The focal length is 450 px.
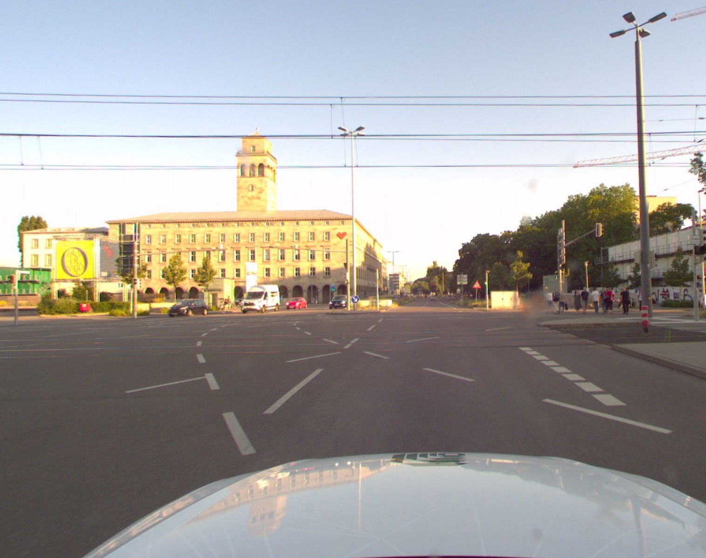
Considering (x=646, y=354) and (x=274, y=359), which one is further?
(x=274, y=359)

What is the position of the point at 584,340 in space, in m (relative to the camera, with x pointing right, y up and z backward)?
(6.45, -1.68, -11.66)

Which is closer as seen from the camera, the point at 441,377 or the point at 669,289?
the point at 441,377

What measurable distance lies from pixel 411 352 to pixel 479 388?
411 cm

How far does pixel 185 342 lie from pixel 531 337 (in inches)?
422

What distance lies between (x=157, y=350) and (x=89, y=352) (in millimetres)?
1567

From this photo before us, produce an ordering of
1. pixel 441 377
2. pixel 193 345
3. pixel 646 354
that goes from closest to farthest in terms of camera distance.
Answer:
pixel 441 377 → pixel 646 354 → pixel 193 345

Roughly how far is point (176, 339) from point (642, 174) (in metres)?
21.5

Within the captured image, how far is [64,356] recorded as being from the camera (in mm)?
12260

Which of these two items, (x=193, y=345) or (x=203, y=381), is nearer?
(x=203, y=381)

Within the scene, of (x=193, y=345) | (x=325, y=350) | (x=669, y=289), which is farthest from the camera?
(x=669, y=289)

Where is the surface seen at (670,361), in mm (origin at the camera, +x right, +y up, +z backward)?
(5563, -1433, -7132)

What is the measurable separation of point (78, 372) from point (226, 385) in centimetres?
385

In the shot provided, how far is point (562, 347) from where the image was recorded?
403 inches

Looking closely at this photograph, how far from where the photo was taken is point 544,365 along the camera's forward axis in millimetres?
7965

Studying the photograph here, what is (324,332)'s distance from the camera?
17.6 metres

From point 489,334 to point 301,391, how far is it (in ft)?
30.0

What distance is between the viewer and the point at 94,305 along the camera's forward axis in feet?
170

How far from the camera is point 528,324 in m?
17.8

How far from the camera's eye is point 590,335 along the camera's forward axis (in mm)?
12510

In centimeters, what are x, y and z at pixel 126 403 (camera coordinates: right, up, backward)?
(-299, -167, -670)

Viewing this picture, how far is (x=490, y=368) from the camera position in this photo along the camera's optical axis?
26.0 feet

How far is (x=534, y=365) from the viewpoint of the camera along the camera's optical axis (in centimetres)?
806
